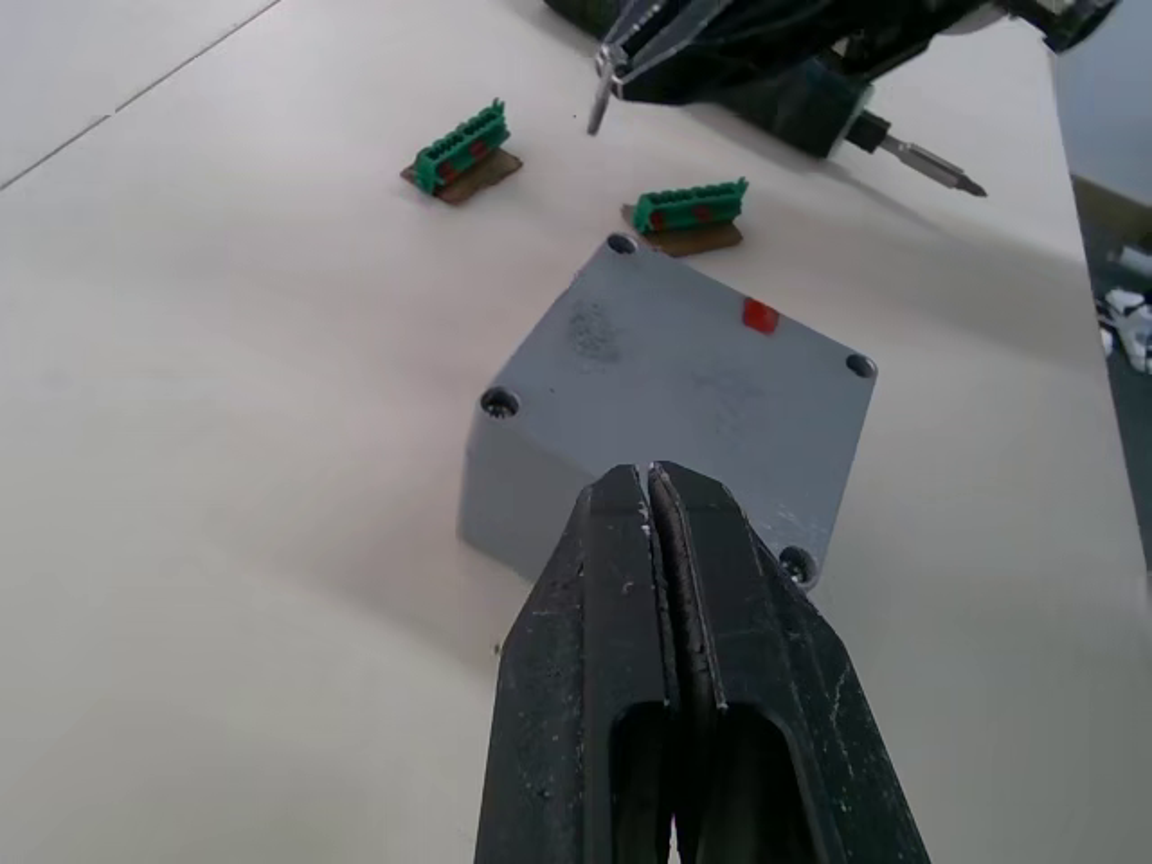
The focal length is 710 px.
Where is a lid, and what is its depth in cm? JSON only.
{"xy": [693, 359], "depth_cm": 15.8}
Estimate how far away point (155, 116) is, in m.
0.24
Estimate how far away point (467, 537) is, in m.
0.17
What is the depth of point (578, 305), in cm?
15.9
